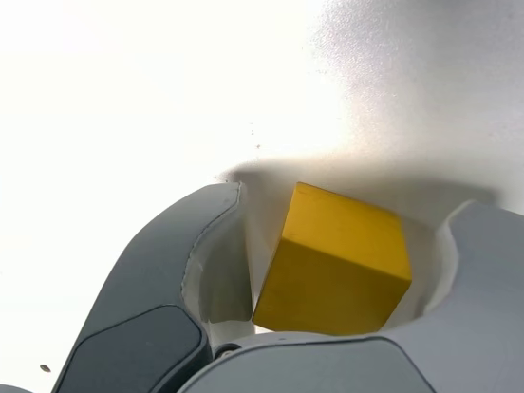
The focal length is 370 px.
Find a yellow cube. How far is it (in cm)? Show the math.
Location: (336, 264)
Opposite edges: (275, 252), (403, 294)
Apparent size = √((403 - 275)² + (294 - 252)²) = 135 px
Physical size ≈ 4.0 cm
Depth = focal length × physical size / apparent size = 370 × 4.0 / 135 = 11.0 cm
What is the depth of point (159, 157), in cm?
15.1
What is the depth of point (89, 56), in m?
0.14
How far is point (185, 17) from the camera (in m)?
0.12
